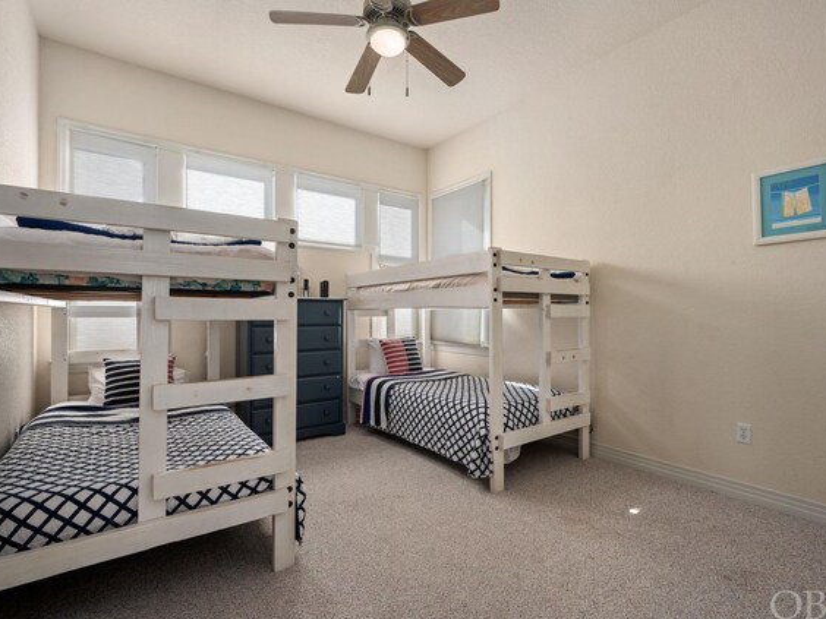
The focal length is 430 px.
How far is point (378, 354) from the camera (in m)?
3.84
